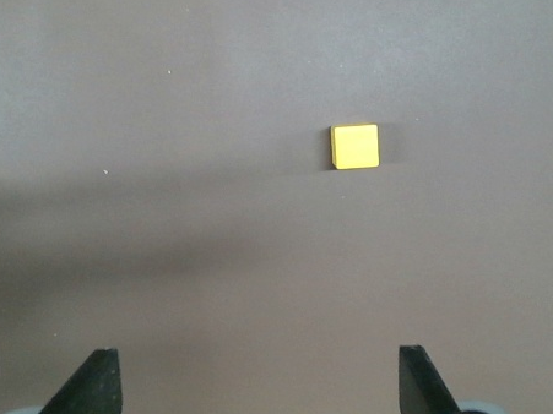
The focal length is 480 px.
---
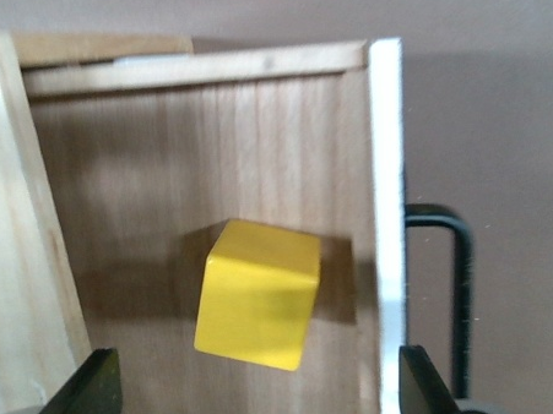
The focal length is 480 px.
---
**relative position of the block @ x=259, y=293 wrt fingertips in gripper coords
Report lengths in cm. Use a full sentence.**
The gripper-frame move from the fingertips to the block @ x=259, y=293 is 0.2 cm left, 0.8 cm up and 3.8 cm forward.

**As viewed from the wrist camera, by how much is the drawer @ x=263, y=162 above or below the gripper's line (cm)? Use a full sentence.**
The gripper's vertical error to the drawer @ x=263, y=162, expressed in its own frame, is 6.1 cm up.

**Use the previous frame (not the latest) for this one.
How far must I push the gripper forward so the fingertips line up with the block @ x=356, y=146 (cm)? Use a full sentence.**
The fingertips would come level with the block @ x=356, y=146 after a forward move of 40.1 cm.

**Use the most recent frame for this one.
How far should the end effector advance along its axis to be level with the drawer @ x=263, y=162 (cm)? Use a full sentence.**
The approach-axis offset between the TCP and the drawer @ x=263, y=162 is 7.6 cm.

